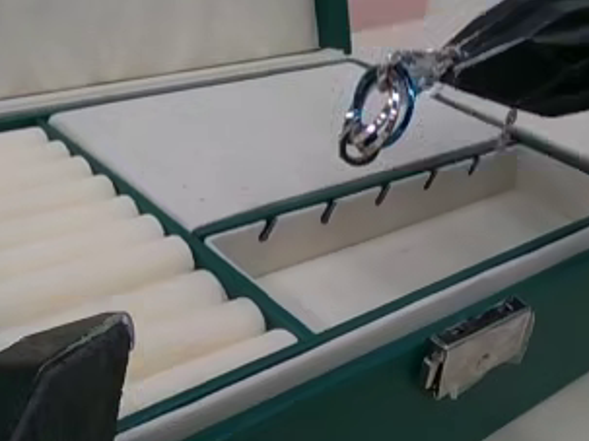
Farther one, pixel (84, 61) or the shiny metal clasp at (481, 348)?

Of pixel (84, 61) and the shiny metal clasp at (481, 348), the more distant from the viewpoint is pixel (84, 61).

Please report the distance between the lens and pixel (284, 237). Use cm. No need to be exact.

Pixel (284, 237) is at a depth of 24 cm.

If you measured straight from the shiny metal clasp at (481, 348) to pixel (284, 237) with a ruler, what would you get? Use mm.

Straight-line distance, the shiny metal clasp at (481, 348) to pixel (284, 237): 77 mm.

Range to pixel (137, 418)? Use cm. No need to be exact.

Pixel (137, 418) is at a depth of 14 cm.

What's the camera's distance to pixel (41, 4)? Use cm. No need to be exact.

From the viewpoint of this photo, pixel (41, 4) is 28 cm away.

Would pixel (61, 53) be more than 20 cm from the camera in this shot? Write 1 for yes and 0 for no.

1

